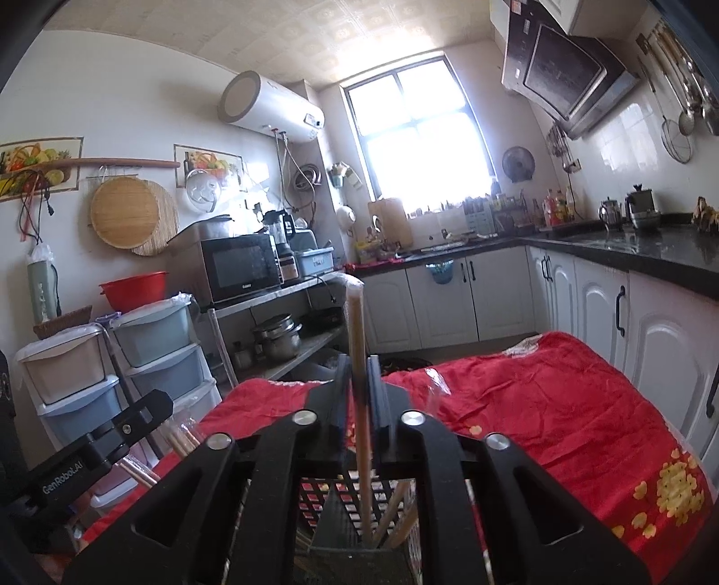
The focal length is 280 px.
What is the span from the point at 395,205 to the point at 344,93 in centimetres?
140.2

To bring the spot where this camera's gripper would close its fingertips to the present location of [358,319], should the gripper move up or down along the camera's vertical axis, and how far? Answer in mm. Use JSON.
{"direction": "up", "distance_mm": 28}

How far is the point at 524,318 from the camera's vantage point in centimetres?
158.1

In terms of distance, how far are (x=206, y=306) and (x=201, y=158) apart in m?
1.014

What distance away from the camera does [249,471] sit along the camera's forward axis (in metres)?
0.062

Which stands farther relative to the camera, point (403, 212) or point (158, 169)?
point (403, 212)

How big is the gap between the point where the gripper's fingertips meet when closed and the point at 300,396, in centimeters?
48.8

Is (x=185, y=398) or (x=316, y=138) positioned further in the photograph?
(x=316, y=138)

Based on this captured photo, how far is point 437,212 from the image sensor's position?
219.2 centimetres

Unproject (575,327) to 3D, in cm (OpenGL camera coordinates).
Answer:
(83.7, -12.0, -80.5)

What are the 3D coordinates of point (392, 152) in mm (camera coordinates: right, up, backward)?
(331, 1329, -2306)

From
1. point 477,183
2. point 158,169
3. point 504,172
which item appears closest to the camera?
point 158,169

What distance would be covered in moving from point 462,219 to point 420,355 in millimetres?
1141

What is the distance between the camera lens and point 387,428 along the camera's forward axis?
0.252ft

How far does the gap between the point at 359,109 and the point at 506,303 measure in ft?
7.469

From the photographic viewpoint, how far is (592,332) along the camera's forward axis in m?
0.641

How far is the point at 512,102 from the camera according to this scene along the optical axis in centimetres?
167.0

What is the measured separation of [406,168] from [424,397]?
2.295m

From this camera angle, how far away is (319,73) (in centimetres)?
199.2

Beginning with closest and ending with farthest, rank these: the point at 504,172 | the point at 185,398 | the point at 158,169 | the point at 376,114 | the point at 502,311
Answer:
1. the point at 185,398
2. the point at 158,169
3. the point at 502,311
4. the point at 504,172
5. the point at 376,114

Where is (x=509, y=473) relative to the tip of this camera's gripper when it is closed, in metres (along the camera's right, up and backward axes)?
(0.038, -0.009, 0.077)

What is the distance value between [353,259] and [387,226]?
40.8 cm

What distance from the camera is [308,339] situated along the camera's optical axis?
5.375 ft

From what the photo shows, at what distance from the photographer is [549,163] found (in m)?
1.649

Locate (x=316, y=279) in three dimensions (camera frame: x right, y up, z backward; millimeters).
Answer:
(-235, 97, -1599)

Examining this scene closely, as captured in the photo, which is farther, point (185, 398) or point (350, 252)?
point (350, 252)

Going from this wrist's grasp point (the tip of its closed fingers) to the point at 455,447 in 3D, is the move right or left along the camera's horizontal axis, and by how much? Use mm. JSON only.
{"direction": "right", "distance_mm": 26}
